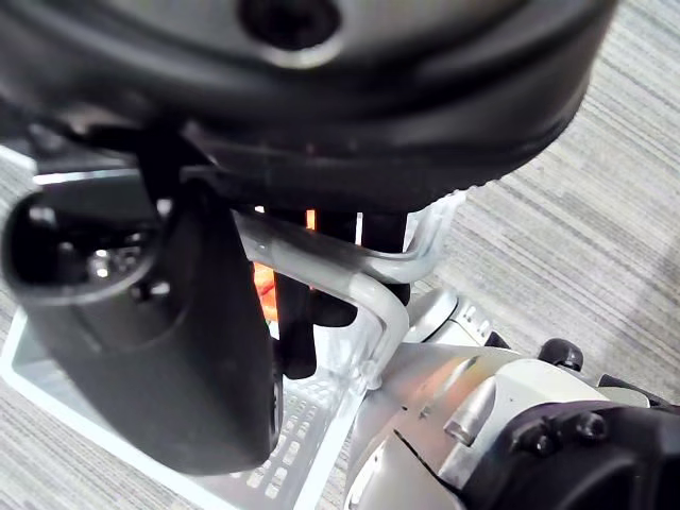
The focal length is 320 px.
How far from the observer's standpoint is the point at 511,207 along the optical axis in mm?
571

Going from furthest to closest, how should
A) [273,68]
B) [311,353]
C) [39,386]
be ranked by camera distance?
[39,386] → [311,353] → [273,68]

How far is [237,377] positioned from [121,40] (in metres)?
0.06

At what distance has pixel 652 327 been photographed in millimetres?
552

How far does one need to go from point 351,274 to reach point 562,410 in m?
0.08

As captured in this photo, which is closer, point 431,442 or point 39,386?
point 431,442

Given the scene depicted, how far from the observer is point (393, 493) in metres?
0.12

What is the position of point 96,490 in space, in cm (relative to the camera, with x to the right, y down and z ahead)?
(-47.6, 44.1, 60.3)

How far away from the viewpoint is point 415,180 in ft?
0.20

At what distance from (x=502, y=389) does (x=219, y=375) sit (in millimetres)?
100

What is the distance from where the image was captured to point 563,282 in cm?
56.0

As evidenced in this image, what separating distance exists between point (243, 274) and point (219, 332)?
0.045 ft

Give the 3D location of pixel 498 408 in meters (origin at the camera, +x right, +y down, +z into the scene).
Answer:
(0.053, 0.052, 0.112)

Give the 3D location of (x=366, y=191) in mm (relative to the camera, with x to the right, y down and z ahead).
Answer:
(4, -14, 65)

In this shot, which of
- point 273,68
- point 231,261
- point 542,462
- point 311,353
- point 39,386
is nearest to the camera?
point 273,68

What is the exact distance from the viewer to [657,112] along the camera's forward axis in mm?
572

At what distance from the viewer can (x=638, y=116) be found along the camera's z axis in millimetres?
572

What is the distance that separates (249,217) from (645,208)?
737 millimetres

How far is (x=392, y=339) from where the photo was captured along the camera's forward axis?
10.5 centimetres

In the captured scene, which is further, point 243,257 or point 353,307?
point 353,307

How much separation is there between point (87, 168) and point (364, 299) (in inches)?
2.65

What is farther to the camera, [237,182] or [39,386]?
[39,386]

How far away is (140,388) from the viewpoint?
0.06 metres
